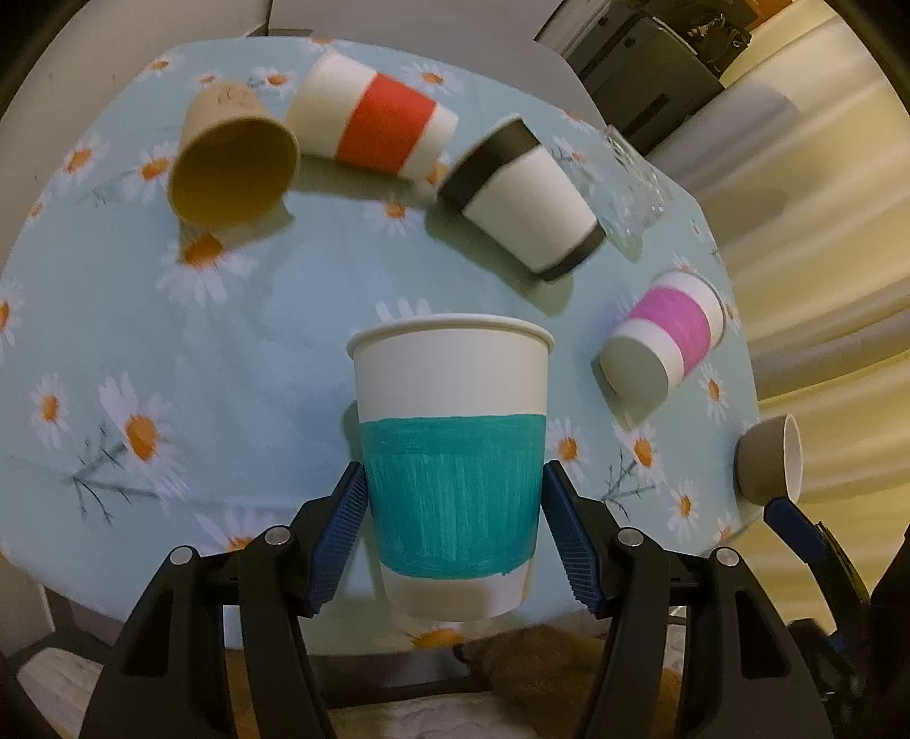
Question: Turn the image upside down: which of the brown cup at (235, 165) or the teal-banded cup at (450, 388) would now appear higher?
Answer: the teal-banded cup

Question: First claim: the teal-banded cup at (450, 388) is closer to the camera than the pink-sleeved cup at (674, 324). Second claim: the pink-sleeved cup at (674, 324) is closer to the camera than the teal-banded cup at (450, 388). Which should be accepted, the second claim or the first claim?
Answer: the first claim

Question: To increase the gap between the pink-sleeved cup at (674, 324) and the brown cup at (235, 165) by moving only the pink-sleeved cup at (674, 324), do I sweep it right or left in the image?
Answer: right

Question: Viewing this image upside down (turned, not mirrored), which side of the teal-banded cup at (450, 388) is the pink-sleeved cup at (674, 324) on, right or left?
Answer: left

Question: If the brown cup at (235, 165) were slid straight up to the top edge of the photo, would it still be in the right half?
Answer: no

